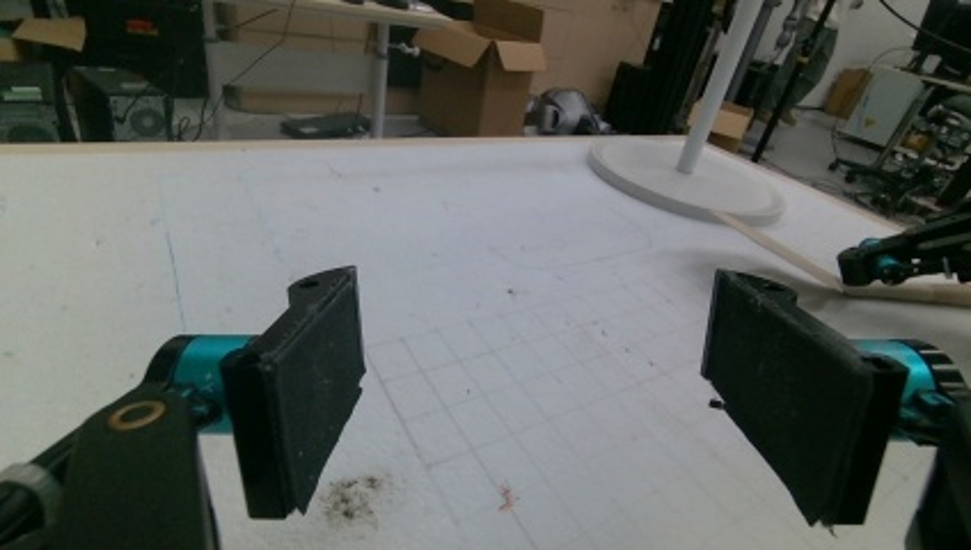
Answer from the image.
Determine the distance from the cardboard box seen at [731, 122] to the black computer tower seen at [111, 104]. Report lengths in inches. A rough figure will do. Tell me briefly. The distance is about 96 inches.
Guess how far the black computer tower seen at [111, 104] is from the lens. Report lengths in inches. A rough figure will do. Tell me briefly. Roughly 53 inches from the viewpoint.
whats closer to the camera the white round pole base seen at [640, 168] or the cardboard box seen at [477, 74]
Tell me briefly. It's the white round pole base.
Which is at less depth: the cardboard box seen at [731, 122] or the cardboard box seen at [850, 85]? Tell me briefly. It's the cardboard box seen at [731, 122].
